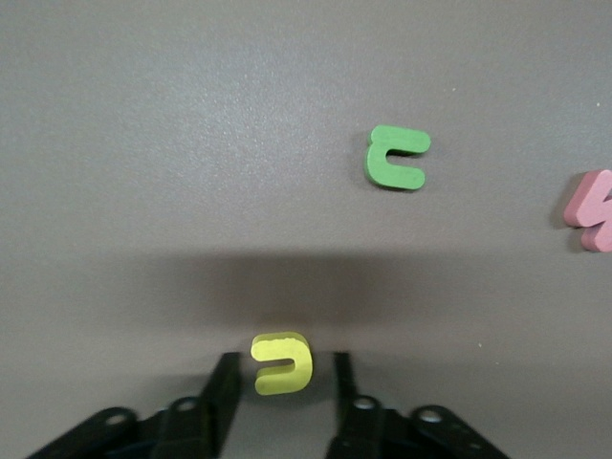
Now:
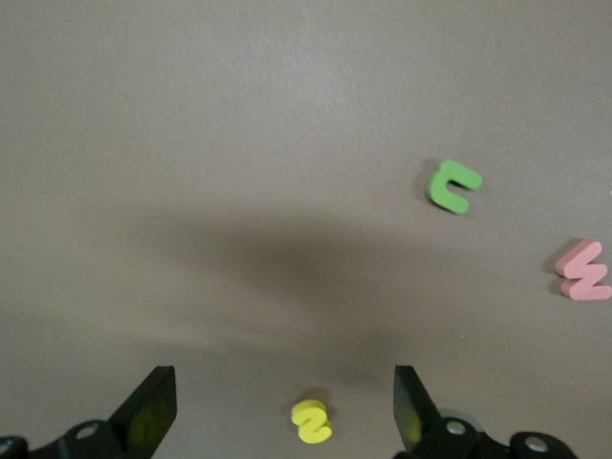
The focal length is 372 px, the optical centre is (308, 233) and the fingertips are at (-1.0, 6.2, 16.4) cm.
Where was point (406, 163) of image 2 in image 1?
[330, 147]
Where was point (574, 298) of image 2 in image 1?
[604, 250]
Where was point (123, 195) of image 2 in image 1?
out of view
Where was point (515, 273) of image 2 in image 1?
[517, 242]
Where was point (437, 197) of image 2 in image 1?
[381, 177]
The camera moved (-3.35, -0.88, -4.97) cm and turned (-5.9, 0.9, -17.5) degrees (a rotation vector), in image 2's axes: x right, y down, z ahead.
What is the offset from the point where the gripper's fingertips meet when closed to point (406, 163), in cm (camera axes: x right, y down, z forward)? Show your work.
Same point in image 1: (330, 147)
Lens distortion: small
Corrected for the turn = (330, 147) rotated by (5.9, -0.9, 17.5) degrees = (356, 116)
Parallax in x = 356 - 406 = -50 px
Pixels from centre = 356 - 308 = 48 px
Depth = (focal length * move right - pixels from centre * move ahead) / parallax = (372 * (-3.35) - 48 * (-4.97)) / (-50) = (-1246.2 - (-238.56)) / (-50) = -1007.64 / (-50) = 20.2 cm
Right of the camera = (x - centre x) * depth / focal length = (406 - 308) * 20.2 / 372 = 5.3 cm
Down from the camera = (y - centre y) * depth / focal length = (163 - 233) * 20.2 / 372 = -3.8 cm
Offset = (right, down, depth) - fingertips = (5.3, -3.8, 20.2) - (-1.0, 6.2, 16.4) = (6.3, -10.0, 3.8) cm
If I closed now, would that point be between the fingertips? no
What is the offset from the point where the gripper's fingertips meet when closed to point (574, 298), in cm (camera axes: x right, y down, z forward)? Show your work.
Same point in image 1: (604, 250)
Lens distortion: small
Corrected for the turn = (604, 250) rotated by (5.9, -0.9, 17.5) degrees = (579, 298)
Parallax in x = 579 - 574 = 5 px, too small to triangulate
Estimated depth ≈ 20.8 cm
Right of the camera = (x - centre x) * depth / focal length = (574 - 308) * 20.8 / 372 = 14.9 cm
Down from the camera = (y - centre y) * depth / focal length = (298 - 233) * 20.8 / 372 = 3.6 cm
Offset = (right, down, depth) - fingertips = (14.9, 3.6, 20.8) - (-1.0, 6.2, 16.4) = (15.9, -2.6, 4.4) cm
If I closed now, would that point be between the fingertips? no
